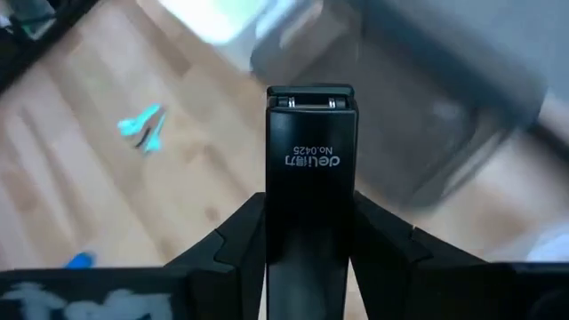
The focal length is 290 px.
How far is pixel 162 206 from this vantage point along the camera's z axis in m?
0.336

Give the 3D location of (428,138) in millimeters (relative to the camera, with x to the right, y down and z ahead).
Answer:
(143, -21, 286)

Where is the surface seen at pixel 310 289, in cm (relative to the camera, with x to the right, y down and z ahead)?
(0.9, 4.3, 9.5)

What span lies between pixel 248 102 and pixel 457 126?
0.221 metres

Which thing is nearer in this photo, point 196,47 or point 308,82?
point 308,82

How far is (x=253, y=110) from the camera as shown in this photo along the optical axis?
1.095 feet

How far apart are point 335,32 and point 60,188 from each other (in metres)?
0.397

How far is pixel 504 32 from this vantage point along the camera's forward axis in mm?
286

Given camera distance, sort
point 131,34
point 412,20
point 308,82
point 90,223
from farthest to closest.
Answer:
point 131,34
point 90,223
point 308,82
point 412,20

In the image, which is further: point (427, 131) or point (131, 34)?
point (131, 34)

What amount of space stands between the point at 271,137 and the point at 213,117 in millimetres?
273

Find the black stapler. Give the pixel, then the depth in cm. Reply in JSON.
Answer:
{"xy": [310, 178], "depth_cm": 8.7}

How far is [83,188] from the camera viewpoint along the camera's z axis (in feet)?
1.202

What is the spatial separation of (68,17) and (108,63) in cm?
10.4

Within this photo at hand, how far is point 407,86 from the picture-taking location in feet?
0.980

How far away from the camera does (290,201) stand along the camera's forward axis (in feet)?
0.292

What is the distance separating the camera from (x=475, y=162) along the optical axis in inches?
10.72

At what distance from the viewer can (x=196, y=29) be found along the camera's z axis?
0.293m
